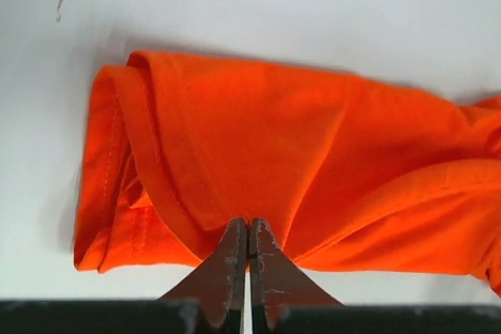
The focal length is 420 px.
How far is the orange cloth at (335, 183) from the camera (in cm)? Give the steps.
Physical size ≈ 14.9 cm
Opposite edges: (330, 269), (343, 74)
Size in pixels = √((343 - 330)² + (269 - 74)²) = 195 px
Depth = focal length · physical size / size in pixels = 420 · 14.9 / 195 = 32.1 cm
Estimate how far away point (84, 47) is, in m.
0.197
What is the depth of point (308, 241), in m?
0.291
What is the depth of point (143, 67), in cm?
20.9
